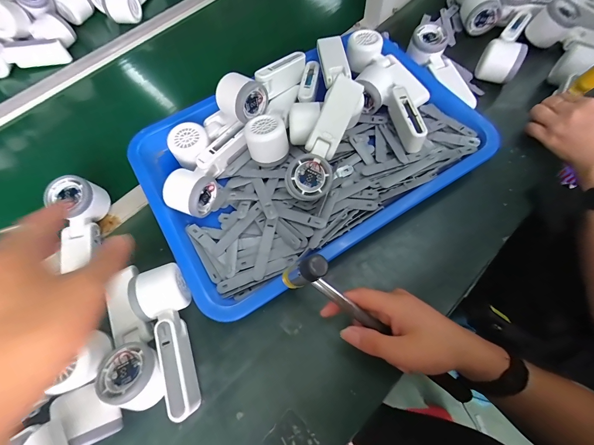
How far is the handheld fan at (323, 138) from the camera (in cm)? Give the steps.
Opposite edges: (357, 82), (298, 199)
Actual size ≈ 17.1 cm
Size in pixels = √((357 − 298)² + (199 − 82)²) = 131 px
Focal length ≈ 280 px
Distance from the camera = focal length × actual size ÷ size in pixels = 280 × 17.1 ÷ 131 = 36.5 cm
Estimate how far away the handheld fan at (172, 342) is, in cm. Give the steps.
Opposite edges: (150, 269), (197, 409)
Actual size ≈ 17.1 cm
Size in pixels = √((197 − 150)² + (409 − 269)²) = 148 px
Distance from the camera = focal length × actual size ÷ size in pixels = 280 × 17.1 ÷ 148 = 32.4 cm
